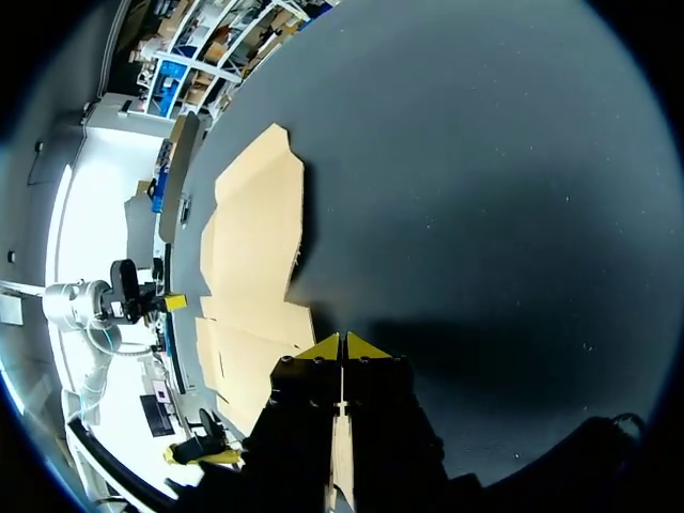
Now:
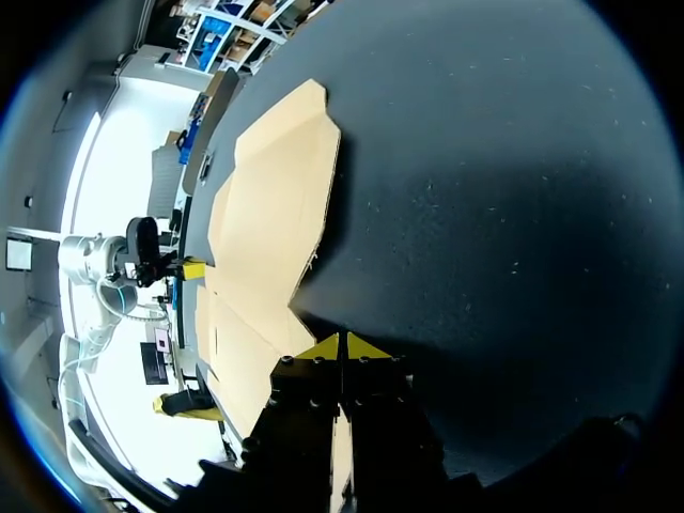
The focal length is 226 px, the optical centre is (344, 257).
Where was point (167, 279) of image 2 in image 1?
[155, 325]
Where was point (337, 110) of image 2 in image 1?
[299, 146]
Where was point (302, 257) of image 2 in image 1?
[289, 257]
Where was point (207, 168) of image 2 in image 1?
[186, 211]
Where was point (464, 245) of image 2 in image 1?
[395, 217]
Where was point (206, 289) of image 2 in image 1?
[205, 318]
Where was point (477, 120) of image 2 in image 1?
[393, 136]
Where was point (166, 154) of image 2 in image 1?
[138, 204]
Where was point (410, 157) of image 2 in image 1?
[354, 171]
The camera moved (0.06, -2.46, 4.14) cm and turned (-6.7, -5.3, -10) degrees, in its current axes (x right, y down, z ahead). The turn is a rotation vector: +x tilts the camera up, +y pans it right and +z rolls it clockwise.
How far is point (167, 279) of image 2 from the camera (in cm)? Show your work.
In image 1: (155, 325)
Lens distortion: too large to triangulate
Depth ≈ 128.3 cm
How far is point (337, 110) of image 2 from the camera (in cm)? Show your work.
In image 1: (299, 146)
Lens distortion: too large to triangulate
Depth ≈ 12.8 cm
